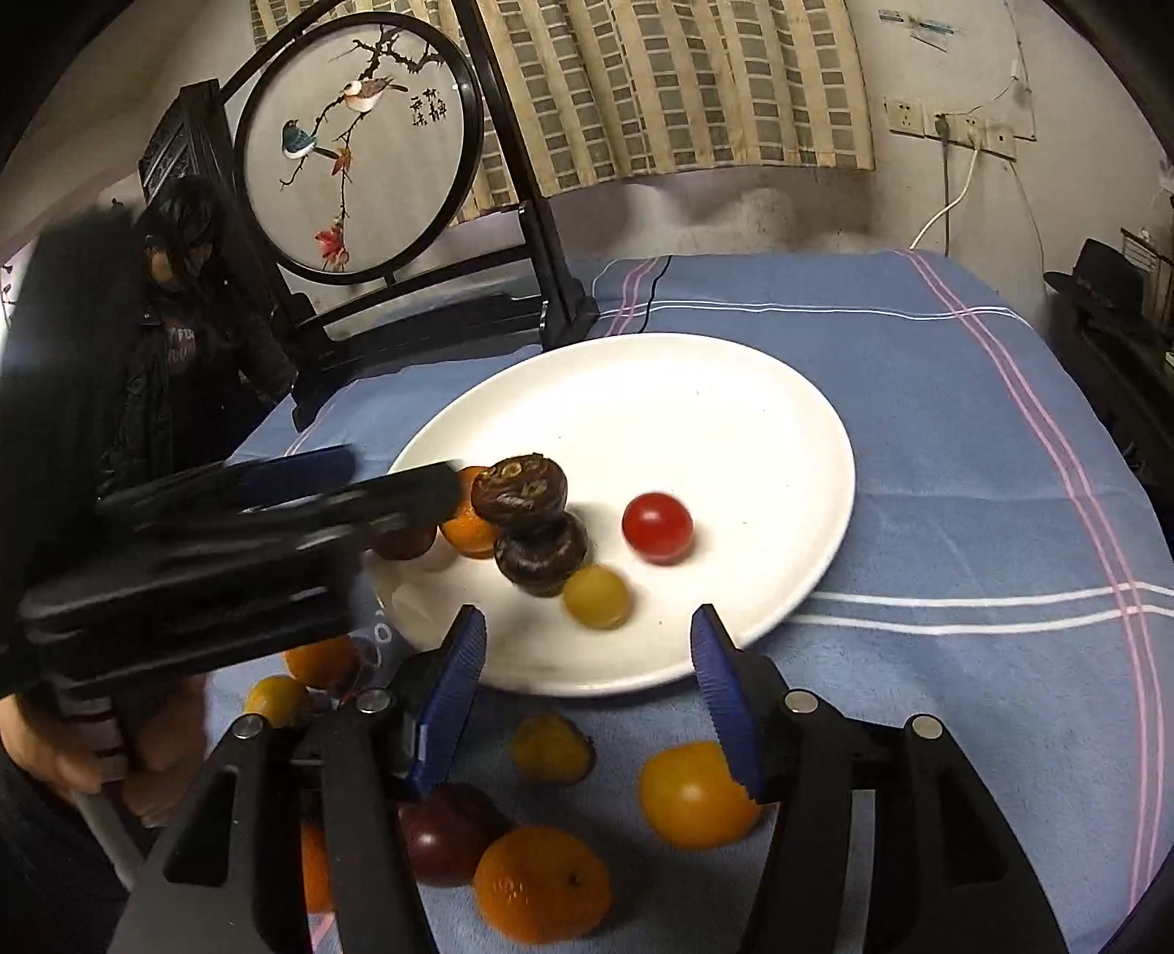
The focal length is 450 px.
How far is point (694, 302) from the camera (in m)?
0.410
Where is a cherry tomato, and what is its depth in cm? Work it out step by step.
Location: (658, 525)
Edges: (632, 500), (685, 553)
Span in the image = √((685 − 632)² + (553 − 500)²) = 75 px
Actual span ≈ 3.3 cm
Distance from the camera = focal length × actual span / span in the image = 450 × 3.3 / 75 = 19.8 cm
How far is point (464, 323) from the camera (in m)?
0.408
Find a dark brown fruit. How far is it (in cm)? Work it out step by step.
Location: (519, 494)
Edges: (478, 515), (563, 472)
Span in the image = √((563 − 478)² + (515 − 472)²) = 95 px
Actual span ≈ 4.0 cm
Distance from the camera = focal length × actual span / span in the image = 450 × 4.0 / 95 = 18.9 cm
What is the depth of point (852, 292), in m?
0.364
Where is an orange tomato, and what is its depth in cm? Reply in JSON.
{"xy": [690, 800], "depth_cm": 10.8}
